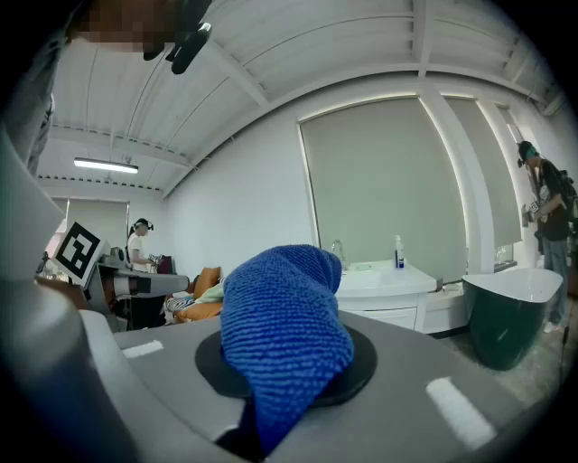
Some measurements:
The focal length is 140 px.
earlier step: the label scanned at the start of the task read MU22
Looking at this photo, what's the depth of the cloth near 284,340? 4cm
Can you tell if point 254,234 is closer to the camera than point 416,231? No
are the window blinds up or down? pulled down
Estimate the true distance between the point near 385,295 and the cloth near 284,340. 74cm
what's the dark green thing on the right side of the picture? it's a tub with a dark green outside and a pale inside.
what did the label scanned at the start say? MU22
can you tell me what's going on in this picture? a wide-angle view of a bright room with a bunched-up blue cloth on a grey surface in front, a sink and covered windows behind it, and people standing off to both sides.
From this vantage point, how far off is the point near 385,295? 55cm
